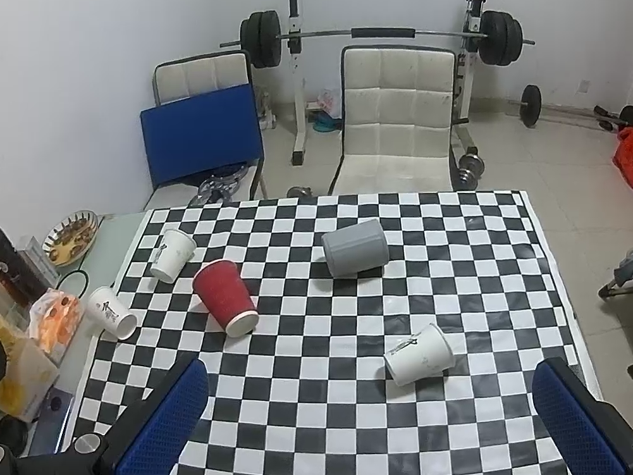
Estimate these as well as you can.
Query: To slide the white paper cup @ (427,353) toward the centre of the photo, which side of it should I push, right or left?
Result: right
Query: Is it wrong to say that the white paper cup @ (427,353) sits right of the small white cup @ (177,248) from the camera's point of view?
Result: no
